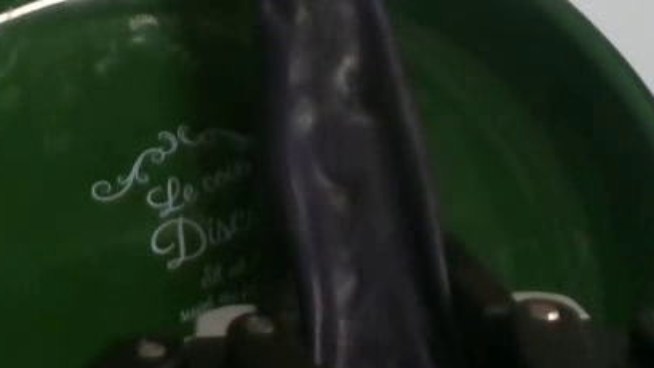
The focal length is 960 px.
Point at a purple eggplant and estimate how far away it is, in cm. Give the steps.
Pixel: (352, 191)
Endpoints: (267, 137), (412, 106)
Apparent size = √((412 − 267)² + (137 − 106)²) = 148 px
Physical size ≈ 2.8 cm
Distance from the camera = focal length × physical size ÷ apparent size = 960 × 2.8 ÷ 148 = 18.2 cm
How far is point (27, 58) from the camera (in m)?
0.244
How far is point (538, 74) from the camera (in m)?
0.254
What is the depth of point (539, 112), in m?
0.252
